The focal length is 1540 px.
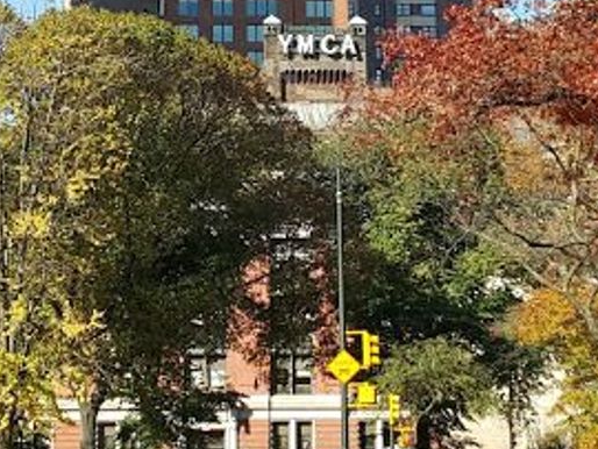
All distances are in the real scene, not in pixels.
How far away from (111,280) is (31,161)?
8.75 m

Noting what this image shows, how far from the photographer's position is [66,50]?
1384 inches

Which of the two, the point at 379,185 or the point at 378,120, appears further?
the point at 379,185

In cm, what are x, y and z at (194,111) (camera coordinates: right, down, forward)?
(-341, -371, 5028)

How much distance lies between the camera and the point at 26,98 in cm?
3390

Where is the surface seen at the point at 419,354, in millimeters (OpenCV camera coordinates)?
(4335, 4654, 56070)

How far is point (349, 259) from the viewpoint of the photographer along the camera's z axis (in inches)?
2077

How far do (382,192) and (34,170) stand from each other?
90.8 feet

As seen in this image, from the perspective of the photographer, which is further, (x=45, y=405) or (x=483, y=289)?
(x=483, y=289)

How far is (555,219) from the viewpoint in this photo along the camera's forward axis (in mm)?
43652

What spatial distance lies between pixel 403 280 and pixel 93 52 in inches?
927

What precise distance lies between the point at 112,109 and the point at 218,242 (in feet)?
44.1

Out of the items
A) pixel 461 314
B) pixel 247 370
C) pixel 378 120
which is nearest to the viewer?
pixel 378 120

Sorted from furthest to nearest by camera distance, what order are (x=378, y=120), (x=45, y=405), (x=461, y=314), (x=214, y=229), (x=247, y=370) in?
(x=247, y=370)
(x=461, y=314)
(x=214, y=229)
(x=45, y=405)
(x=378, y=120)

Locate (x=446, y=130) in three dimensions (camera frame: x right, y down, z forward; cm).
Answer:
(196, -125, 2047)

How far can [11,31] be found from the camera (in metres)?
34.3

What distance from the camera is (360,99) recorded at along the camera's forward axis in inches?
1151

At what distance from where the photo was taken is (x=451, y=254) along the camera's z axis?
61178 mm

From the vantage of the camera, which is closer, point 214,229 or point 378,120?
point 378,120

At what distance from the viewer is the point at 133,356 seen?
43862 mm

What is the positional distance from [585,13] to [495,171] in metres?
24.3

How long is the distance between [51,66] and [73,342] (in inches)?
253

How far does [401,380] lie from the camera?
55148 mm
